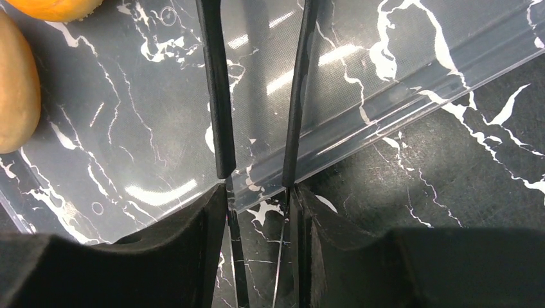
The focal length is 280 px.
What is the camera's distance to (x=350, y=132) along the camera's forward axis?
157mm

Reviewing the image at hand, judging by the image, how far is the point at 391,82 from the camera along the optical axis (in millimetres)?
146

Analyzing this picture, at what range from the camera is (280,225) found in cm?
17.9

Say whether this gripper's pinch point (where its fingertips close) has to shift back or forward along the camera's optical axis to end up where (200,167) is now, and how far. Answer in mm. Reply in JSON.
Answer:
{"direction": "forward", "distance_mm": 34}

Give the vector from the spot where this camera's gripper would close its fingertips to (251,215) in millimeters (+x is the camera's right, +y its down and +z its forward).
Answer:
(-6, 22, 33)

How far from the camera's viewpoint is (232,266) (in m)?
0.190

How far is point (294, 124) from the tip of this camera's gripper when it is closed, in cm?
4.1

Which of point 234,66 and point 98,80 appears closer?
point 234,66

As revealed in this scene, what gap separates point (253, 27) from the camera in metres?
0.157

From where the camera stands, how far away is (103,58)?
0.183 m

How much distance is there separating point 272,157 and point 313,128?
1.21 inches

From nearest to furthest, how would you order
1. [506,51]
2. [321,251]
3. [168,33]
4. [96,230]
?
[321,251]
[506,51]
[168,33]
[96,230]

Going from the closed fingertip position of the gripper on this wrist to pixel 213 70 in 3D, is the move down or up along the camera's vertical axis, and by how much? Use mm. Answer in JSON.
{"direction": "up", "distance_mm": 55}

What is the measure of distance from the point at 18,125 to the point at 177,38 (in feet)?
0.384

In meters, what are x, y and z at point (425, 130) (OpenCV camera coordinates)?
(0.081, -0.014, 0.148)

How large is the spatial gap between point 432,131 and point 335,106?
0.053m

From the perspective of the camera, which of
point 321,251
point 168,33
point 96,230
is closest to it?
point 321,251

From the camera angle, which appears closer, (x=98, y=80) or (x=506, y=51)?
(x=506, y=51)

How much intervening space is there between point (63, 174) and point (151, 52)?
12.2 centimetres

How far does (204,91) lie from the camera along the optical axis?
172 millimetres

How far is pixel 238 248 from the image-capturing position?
0.189m

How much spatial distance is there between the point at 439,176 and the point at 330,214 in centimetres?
8.9

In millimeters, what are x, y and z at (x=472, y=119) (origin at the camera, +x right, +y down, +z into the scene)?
(102, -19, 141)

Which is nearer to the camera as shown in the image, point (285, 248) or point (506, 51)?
point (506, 51)

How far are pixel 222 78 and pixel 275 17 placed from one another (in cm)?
5.5

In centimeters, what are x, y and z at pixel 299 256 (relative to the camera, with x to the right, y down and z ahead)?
(0.9, 3.5, 9.7)

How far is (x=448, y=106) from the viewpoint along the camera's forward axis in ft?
0.468
